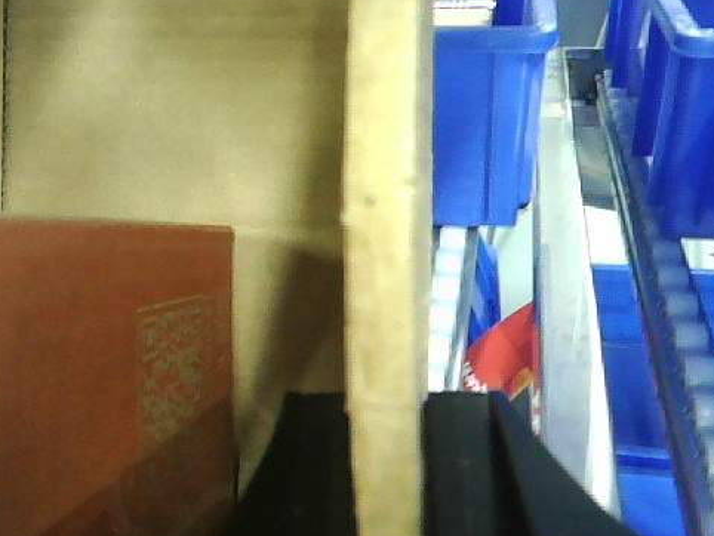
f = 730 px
What's the depth of the cardboard wall at x=390, y=209 in this frame? No need to be exact.
Approx. 3 inches.

Can you tell how far the roller track at x=704, y=418 is from the camera? No need to be exact.
Approx. 17 inches.

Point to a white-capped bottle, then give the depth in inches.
I don't see the white-capped bottle anywhere in the frame.

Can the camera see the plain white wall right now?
No.

